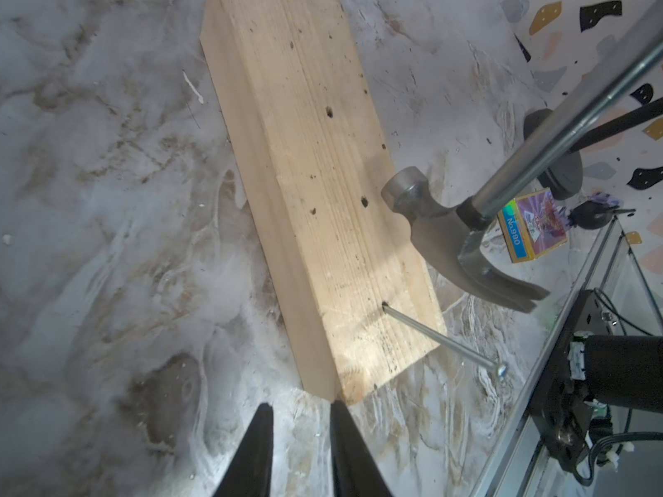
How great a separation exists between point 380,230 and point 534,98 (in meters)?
0.423

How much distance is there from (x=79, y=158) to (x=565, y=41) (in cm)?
63.3

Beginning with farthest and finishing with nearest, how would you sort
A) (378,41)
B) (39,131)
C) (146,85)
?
(378,41)
(146,85)
(39,131)

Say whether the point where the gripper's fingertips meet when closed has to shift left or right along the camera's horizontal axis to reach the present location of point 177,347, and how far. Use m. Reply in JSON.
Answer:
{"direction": "left", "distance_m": 0.061}

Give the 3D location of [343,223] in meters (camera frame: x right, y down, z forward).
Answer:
(0.005, -0.011, 0.138)

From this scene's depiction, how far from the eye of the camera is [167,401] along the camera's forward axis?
11.4cm

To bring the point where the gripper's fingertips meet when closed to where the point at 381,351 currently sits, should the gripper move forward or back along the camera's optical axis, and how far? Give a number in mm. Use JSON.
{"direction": "forward", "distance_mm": 42}

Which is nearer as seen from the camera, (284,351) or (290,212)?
(290,212)

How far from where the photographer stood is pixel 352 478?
2.46 inches

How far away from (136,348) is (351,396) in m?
0.095

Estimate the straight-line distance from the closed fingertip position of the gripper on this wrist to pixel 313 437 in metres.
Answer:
0.069

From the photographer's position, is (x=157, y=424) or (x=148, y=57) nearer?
(x=157, y=424)

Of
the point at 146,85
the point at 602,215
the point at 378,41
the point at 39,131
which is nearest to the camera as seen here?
the point at 39,131

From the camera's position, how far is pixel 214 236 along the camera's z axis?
0.140m

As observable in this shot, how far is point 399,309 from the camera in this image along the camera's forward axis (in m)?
0.147

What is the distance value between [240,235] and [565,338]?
353 mm

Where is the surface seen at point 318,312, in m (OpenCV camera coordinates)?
(-0.007, 0.027, 0.122)

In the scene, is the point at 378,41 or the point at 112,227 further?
the point at 378,41

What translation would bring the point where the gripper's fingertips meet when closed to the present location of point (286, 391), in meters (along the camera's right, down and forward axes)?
(-0.014, 0.018, 0.052)

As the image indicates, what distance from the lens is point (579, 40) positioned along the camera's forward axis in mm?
462

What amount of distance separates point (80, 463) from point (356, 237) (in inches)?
5.63

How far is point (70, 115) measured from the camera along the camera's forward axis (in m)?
0.115

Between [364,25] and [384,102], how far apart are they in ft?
0.218

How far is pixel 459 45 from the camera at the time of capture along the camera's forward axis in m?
0.341

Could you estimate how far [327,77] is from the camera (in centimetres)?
15.2

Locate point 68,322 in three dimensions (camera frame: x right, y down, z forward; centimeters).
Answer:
(-10.6, 2.8, 10.0)

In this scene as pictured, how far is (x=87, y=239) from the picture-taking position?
0.359 feet
